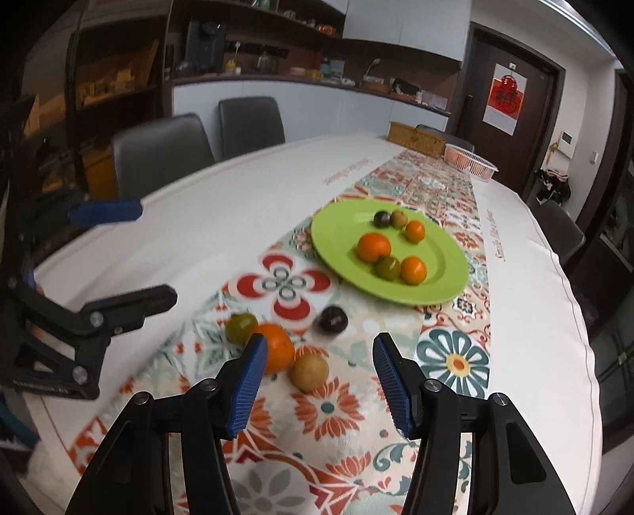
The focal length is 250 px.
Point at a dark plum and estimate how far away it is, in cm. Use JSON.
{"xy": [333, 319], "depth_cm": 20.4}
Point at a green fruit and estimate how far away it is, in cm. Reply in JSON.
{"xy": [241, 327], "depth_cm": 18.3}
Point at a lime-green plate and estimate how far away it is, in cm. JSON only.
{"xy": [341, 238], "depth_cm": 31.6}
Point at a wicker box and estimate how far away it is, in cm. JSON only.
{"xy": [416, 139], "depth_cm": 89.2}
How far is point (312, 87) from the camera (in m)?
1.286
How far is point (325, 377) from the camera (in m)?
0.168
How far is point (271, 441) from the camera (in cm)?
14.0
